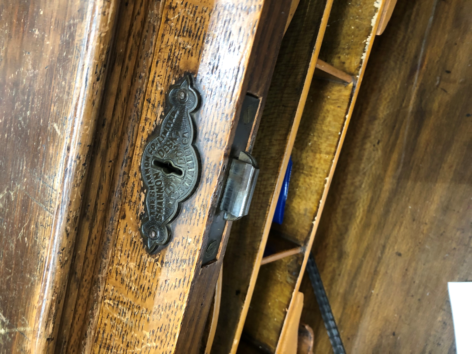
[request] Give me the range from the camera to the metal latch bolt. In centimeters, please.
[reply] 15.4
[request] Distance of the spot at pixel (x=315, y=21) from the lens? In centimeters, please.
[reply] 23.5
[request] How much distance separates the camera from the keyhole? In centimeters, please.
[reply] 16.1
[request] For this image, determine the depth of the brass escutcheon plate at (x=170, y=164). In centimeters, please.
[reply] 16.0
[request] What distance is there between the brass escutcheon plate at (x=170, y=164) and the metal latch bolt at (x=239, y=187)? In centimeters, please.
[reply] 3.0
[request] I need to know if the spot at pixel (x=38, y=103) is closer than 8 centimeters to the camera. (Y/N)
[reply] N
